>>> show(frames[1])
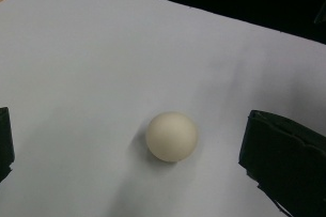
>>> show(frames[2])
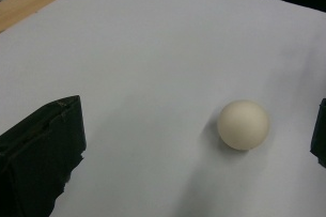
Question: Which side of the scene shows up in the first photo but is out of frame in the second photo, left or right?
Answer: right

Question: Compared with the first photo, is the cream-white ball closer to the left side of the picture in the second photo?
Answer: no

